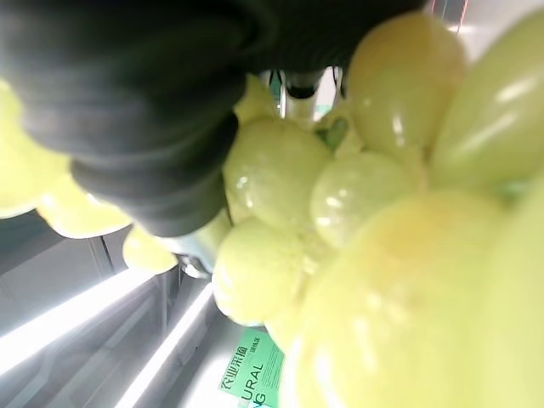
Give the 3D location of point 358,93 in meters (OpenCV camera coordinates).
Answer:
(0.024, -0.030, 0.066)

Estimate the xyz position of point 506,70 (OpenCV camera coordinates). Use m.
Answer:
(0.050, -0.030, 0.054)

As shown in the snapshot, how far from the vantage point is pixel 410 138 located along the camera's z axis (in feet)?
0.204

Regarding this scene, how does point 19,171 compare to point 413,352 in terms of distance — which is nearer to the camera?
point 413,352

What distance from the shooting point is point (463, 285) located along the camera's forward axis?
51 mm

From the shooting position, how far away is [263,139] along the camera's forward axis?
71mm

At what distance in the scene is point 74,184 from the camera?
13.8cm

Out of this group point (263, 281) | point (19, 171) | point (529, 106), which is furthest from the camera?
point (19, 171)

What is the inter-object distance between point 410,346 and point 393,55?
2.45 inches

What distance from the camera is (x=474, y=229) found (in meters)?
0.051

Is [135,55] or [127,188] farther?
[127,188]

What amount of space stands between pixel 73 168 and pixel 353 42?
82 millimetres

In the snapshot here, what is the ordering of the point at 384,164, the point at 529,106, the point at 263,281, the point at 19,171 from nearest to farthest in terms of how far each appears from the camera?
the point at 529,106, the point at 384,164, the point at 263,281, the point at 19,171

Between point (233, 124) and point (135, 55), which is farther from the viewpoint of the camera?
point (233, 124)

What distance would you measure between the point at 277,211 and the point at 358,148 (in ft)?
0.106

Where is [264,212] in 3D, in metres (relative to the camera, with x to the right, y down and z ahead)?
(0.001, -0.001, 0.074)

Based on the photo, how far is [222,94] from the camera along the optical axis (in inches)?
2.46

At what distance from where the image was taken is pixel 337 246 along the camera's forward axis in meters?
0.068

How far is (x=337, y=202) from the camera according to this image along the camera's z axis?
0.212 ft

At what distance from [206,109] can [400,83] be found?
0.144 ft

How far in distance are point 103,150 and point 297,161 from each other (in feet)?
0.151

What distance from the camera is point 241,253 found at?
8.7 centimetres
